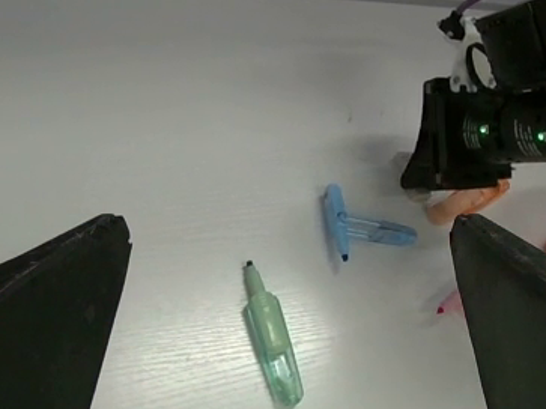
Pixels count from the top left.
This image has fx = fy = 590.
distance from camera to the spot at [149, 124] ... 0.537m.
depth reading for the spot at [44, 44] ... 0.551m.
the spot at [89, 245]-the spot at [531, 196] closer to camera ... The spot at [89, 245].
closer one (the spot at [127, 81], the spot at [373, 99]) ... The spot at [127, 81].
the spot at [382, 56] depth (from camera) ... 0.687m.
